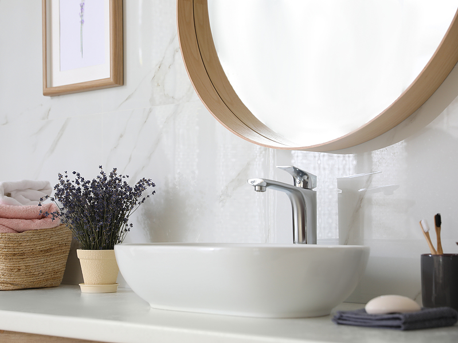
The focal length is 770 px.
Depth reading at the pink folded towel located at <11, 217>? 1.70 metres.
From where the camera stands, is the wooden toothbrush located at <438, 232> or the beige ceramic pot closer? The wooden toothbrush.
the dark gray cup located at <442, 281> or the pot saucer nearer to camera The dark gray cup.
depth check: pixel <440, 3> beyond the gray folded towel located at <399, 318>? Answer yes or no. Yes.
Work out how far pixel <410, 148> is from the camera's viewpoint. 1.46 metres.
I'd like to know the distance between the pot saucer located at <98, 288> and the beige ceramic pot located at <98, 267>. 0.04 metres.
